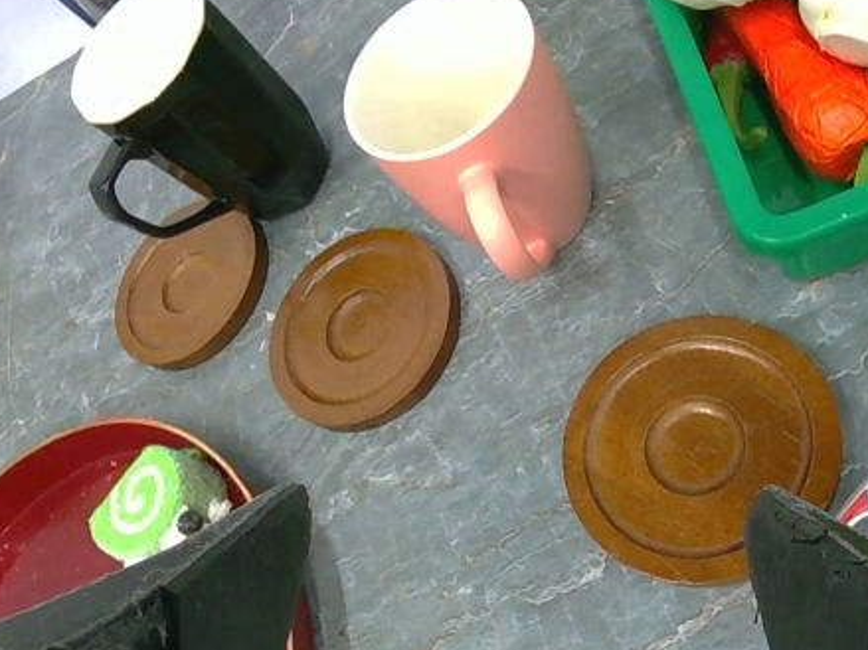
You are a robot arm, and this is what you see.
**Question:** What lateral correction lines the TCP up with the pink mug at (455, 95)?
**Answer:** 2.9 cm to the left

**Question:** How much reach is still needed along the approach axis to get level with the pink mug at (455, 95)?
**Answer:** 23.8 cm

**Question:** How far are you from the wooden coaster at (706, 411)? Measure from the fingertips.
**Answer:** 17.6 cm

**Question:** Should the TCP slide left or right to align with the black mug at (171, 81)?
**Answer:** Left

